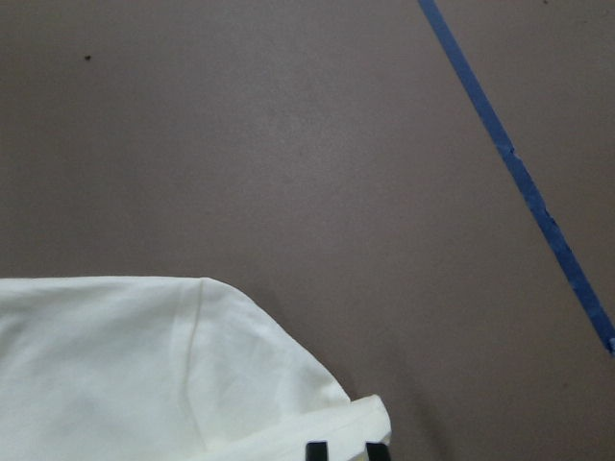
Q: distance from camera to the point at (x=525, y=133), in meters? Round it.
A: Approximately 0.26 meters.
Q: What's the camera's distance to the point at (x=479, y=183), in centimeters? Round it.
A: Depth: 25 centimeters.
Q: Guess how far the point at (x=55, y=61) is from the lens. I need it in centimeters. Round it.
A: Approximately 27 centimeters.
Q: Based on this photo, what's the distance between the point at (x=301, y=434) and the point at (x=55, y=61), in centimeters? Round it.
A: That's roughly 25 centimeters.
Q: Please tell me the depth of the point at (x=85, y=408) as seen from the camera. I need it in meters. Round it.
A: The depth is 0.21 meters.
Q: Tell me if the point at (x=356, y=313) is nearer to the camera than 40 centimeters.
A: Yes
